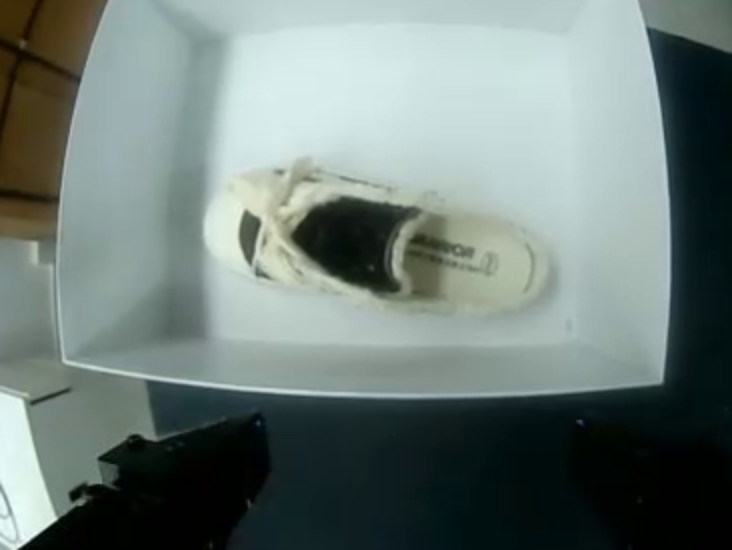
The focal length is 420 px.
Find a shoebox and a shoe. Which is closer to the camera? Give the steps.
Shoebox: pixel (411, 51), depth ≈ 34.1 cm
Shoe: pixel (309, 229), depth ≈ 27.5 cm
Depths: 27.5 < 34.1
Answer: shoe
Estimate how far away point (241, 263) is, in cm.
29.6
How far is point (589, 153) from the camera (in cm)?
31.1
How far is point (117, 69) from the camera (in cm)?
23.6
